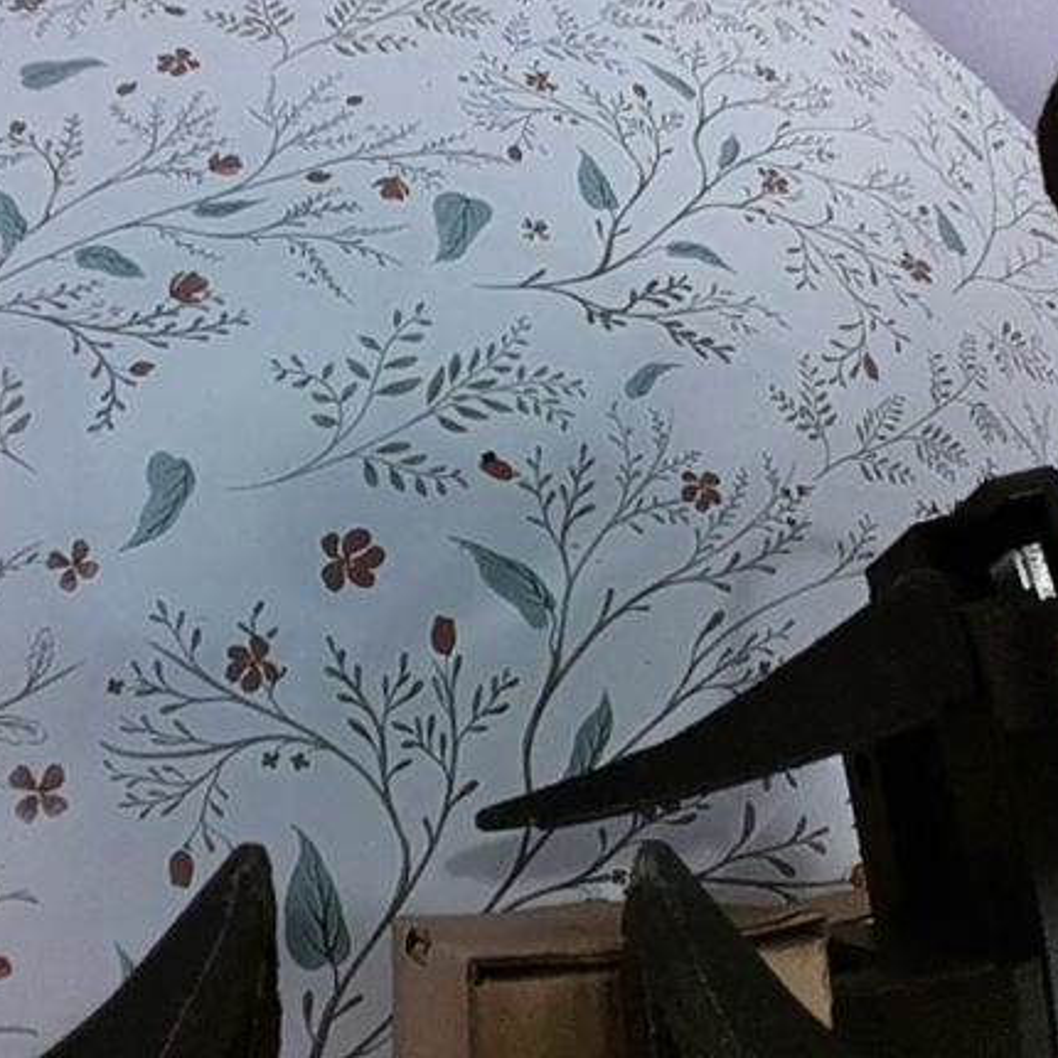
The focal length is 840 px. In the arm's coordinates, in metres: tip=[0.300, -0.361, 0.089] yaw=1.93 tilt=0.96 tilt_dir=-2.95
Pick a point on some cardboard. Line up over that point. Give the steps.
Cardboard: at (488, 985)
Where the gripper would land: (358, 885)
Offset right in the image ~ 0.006 m
Offset up in the image ~ -0.013 m
Image right, in the arm's axes = (cos(yaw), sin(yaw)) = (cos(1.93), sin(1.93)) = (-0.352, 0.936)
Image up, in the arm's axes = (-sin(yaw), cos(yaw)) = (-0.936, -0.352)
Move = offset right * image right + offset up * image up = 0.006 * (-0.352, 0.936) + (-0.013) * (-0.936, -0.352) = (0.010, 0.010) m
Target = tip + move = (0.300, -0.361) + (0.010, 0.010) = (0.310, -0.351) m
Distance to move = sqrt(0.010**2 + 0.010**2) = 0.014 m
Lined up to begin with (within 0.02 m)? 0.014 < 0.02, so yes
